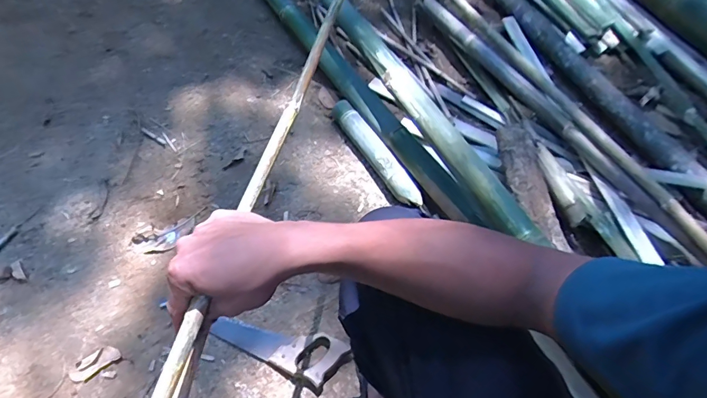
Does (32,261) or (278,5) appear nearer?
(32,261)

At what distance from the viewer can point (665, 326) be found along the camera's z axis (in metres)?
0.24

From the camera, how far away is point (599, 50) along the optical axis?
5.165 ft

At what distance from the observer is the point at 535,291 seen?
1.090ft

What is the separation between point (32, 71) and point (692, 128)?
207.4 cm

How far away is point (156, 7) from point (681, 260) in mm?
1748

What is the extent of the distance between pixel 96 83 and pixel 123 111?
0.17m

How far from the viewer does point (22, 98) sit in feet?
4.07

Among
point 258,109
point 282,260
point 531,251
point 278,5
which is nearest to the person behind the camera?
point 282,260

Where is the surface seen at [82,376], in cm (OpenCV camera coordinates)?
(-53.0, 34.7, 80.3)

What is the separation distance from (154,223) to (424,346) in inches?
32.16

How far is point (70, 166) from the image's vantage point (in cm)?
109.7

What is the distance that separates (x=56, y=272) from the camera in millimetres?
926

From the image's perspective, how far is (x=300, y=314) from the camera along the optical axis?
87.6 cm

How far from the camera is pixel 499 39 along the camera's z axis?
131.5cm

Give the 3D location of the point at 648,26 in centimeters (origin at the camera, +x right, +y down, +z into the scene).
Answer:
(103.5, -60.4, 144.2)

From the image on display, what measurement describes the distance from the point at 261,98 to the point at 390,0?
2.309 feet

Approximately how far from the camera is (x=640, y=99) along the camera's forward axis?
141.4 cm

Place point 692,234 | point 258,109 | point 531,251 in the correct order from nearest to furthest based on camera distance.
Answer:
point 531,251 < point 692,234 < point 258,109

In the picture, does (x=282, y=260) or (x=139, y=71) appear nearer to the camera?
(x=282, y=260)

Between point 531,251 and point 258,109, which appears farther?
point 258,109

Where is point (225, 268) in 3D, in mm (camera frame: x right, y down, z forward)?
(-101, 55, 324)

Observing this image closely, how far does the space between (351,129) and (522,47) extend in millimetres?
713
